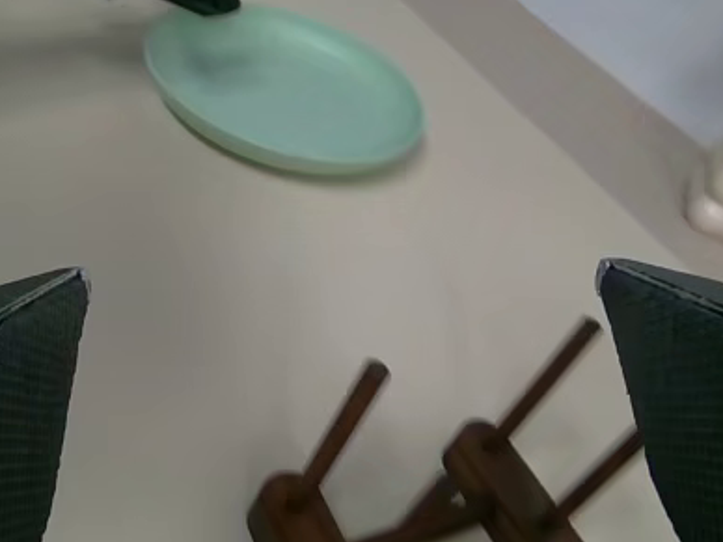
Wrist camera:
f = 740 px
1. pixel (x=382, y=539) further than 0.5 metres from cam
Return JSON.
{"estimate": false}
